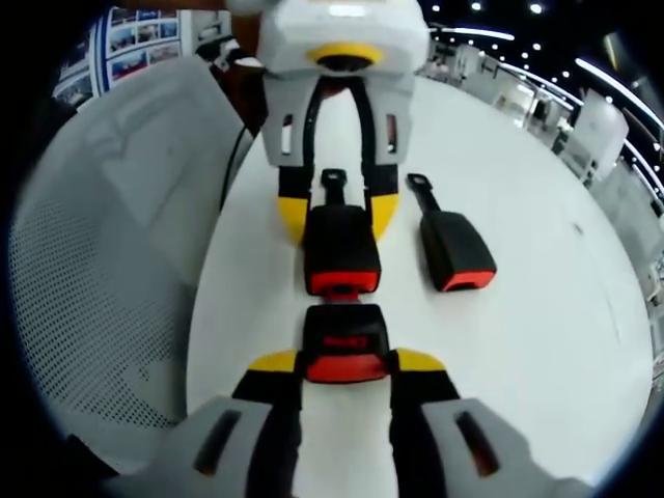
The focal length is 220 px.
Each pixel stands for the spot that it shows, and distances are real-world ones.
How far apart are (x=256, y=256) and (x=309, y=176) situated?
80mm

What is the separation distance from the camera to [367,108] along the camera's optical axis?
0.113 m

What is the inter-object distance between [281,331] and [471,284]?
0.491ft

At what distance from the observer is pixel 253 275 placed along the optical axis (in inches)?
6.43

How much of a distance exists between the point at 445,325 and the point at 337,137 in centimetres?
30.1

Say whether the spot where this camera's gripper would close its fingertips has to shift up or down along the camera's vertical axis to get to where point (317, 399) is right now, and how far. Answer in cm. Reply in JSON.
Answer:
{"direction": "down", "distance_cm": 2.8}

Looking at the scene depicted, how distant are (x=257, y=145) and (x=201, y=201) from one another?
0.143m

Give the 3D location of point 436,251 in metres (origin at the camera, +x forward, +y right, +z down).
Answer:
(0.158, 0.075, -0.002)

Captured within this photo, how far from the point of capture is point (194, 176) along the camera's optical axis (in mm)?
190

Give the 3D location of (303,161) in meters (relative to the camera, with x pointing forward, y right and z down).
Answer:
(0.131, -0.023, -0.060)

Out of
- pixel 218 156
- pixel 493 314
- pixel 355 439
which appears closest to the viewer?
pixel 355 439

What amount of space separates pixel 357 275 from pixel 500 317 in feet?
0.440

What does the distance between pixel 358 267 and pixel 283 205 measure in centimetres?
6.7

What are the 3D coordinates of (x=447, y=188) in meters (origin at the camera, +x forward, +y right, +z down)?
(0.245, 0.137, -0.084)

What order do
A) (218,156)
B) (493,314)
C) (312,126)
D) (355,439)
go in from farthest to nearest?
(218,156), (493,314), (312,126), (355,439)

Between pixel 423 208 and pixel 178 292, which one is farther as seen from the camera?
pixel 423 208

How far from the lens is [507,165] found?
0.327 m

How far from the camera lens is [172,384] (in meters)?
0.112

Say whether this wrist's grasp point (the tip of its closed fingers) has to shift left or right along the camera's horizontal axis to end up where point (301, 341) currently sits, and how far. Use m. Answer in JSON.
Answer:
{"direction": "left", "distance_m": 0.029}

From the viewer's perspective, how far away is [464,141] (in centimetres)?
36.2

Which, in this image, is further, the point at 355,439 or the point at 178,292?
the point at 178,292

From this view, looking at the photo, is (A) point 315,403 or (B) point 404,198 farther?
(B) point 404,198

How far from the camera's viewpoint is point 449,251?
0.480ft

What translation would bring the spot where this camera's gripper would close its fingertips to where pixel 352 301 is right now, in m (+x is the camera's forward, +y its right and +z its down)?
(0.015, 0.005, -0.031)

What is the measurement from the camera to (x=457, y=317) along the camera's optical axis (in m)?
0.147

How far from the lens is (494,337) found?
0.445ft

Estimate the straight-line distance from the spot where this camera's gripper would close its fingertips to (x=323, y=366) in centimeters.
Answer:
2.3
